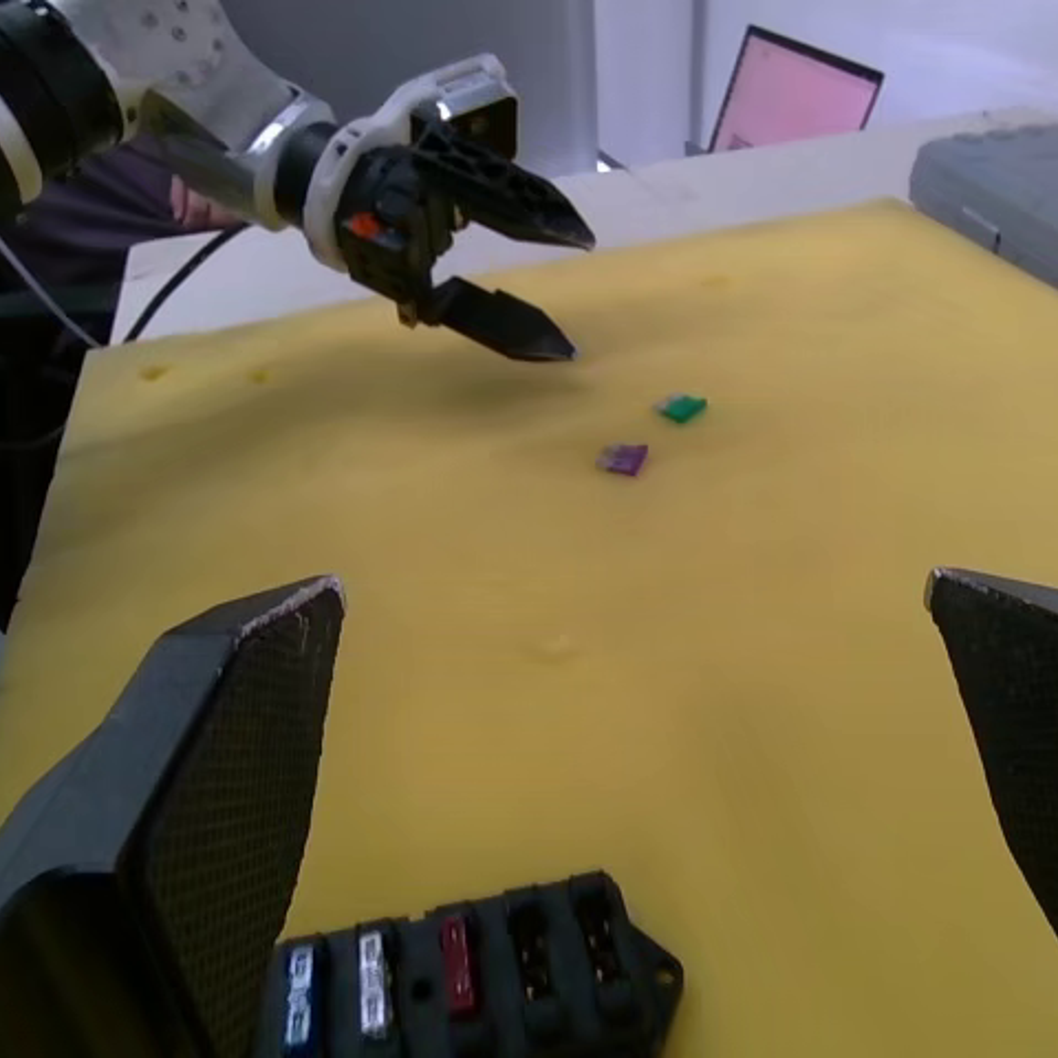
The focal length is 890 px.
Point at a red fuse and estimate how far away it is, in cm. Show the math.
Location: (455, 926)
Edge pixels: (452, 915), (464, 1016)
Apparent size = sqrt((464 - 452)**2 + (1016 - 915)**2) = 102 px
True size ~ 2.1 cm
Depth = focal length * true size / apparent size = 890 * 2.1 / 102 = 18.3 cm
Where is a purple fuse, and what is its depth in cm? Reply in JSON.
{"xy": [620, 457], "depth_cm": 37.2}
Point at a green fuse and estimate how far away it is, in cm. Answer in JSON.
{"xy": [679, 406], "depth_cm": 40.2}
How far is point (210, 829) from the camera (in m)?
0.066
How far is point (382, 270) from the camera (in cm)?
38.3
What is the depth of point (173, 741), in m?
0.063
